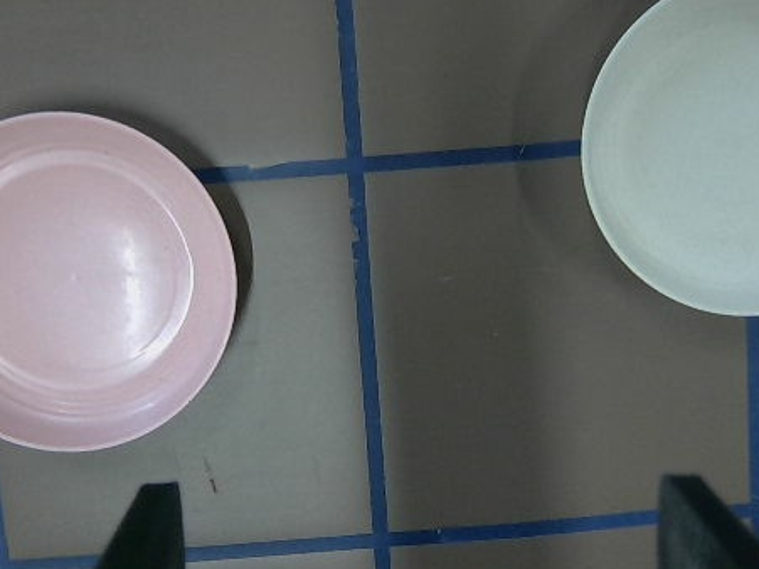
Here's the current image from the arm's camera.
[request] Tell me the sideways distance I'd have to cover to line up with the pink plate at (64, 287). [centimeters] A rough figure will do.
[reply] left by 19 cm
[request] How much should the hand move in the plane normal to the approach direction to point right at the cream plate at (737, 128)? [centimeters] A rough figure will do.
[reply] right by 22 cm / up by 8 cm
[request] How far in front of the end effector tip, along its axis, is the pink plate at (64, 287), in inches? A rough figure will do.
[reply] around 13 in
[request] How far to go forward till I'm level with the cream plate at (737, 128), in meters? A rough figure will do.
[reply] around 0.32 m
